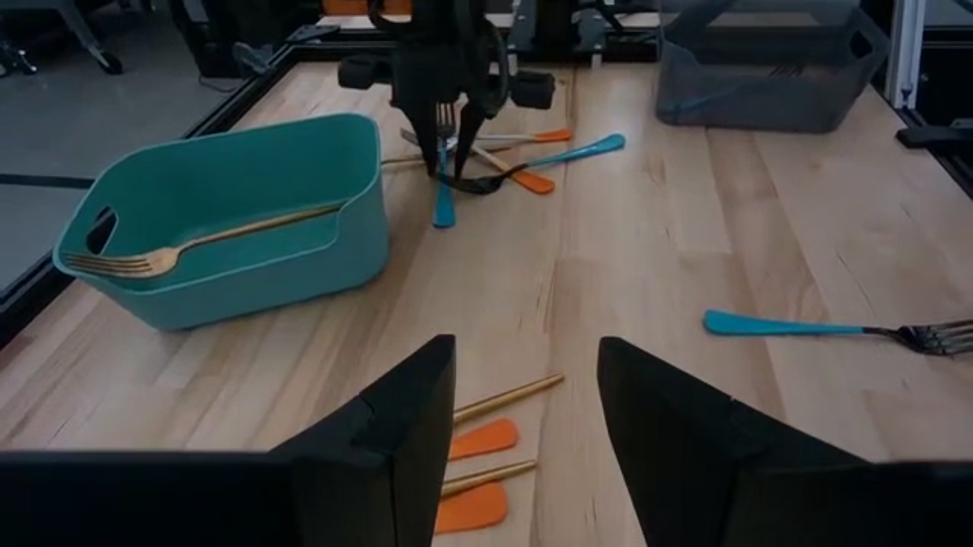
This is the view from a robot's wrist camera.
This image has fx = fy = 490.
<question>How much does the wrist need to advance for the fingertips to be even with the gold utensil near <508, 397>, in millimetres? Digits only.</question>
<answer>157</answer>
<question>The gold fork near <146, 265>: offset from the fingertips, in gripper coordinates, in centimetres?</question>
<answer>24.1 left, 4.8 down, 21.3 forward</answer>
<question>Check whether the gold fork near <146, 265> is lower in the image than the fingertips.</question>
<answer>No</answer>
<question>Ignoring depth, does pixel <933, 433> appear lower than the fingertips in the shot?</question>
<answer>Yes</answer>
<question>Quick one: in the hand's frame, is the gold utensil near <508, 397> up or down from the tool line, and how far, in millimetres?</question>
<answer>113 down</answer>
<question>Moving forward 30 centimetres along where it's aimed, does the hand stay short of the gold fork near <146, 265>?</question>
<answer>No</answer>
